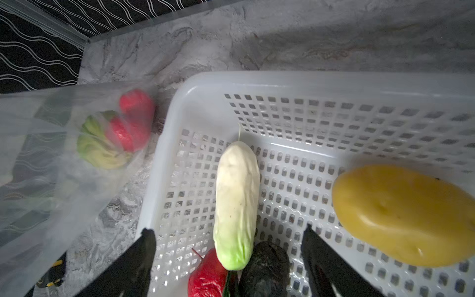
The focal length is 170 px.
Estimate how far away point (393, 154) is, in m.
0.146
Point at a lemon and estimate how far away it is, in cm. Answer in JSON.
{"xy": [401, 216], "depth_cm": 11.7}
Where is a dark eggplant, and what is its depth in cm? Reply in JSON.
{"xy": [265, 270], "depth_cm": 16.4}
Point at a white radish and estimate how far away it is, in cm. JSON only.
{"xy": [236, 200], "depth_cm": 17.8}
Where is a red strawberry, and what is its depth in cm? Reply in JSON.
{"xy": [208, 278], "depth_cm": 17.6}
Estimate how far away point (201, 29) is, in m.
0.301
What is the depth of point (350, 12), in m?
0.199
